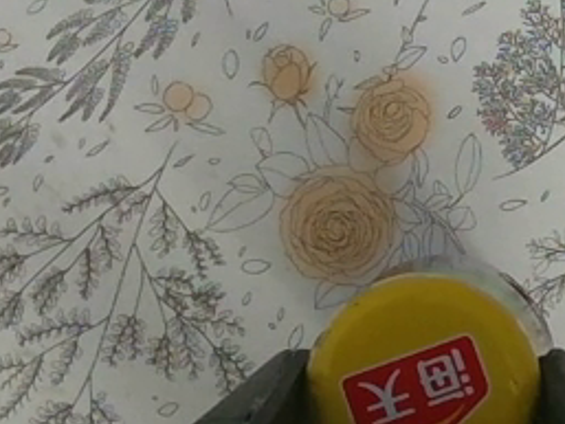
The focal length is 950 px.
Query: Which one is deeper in the image, the spot at column 462, row 389 or the spot at column 34, row 12?
Result: The spot at column 34, row 12.
Query: What distance separates the spot at column 500, row 238 from the spot at column 148, row 225? Roughly is fine.
Result: 120 mm.
Query: If I'm looking through this camera, how far away is the spot at column 500, row 238? Roughly is fine.
Result: 314 mm.
